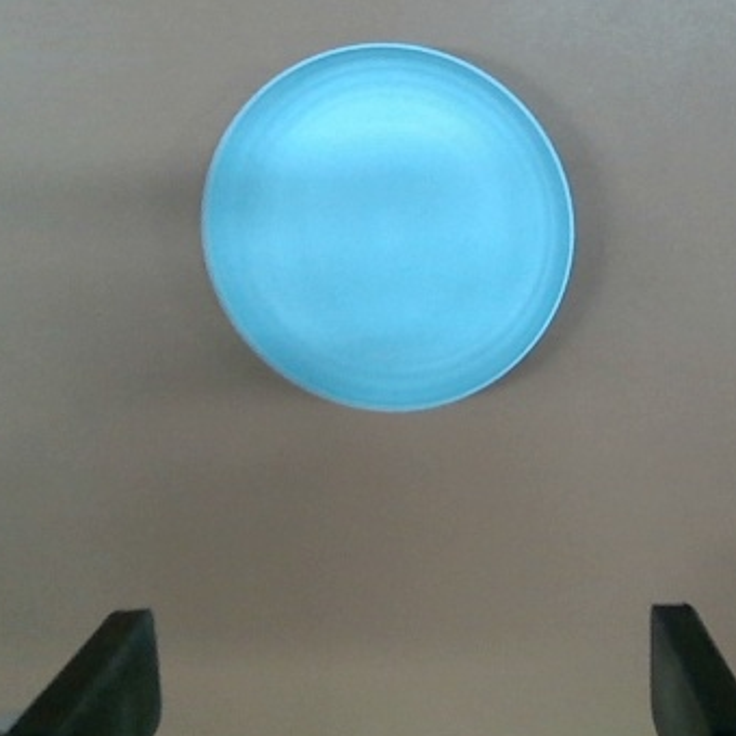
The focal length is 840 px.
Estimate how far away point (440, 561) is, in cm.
52.8
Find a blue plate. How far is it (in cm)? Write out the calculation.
Pixel: (386, 206)
Edges: (204, 227), (572, 227)
Size in the image = 572 - 204 = 368 px
Actual size ≈ 20.5 cm
Depth = focal length · actual size / size in the image = 840 · 20.5 / 368 = 46.8 cm
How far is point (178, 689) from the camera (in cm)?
56.6
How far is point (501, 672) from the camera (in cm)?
54.8
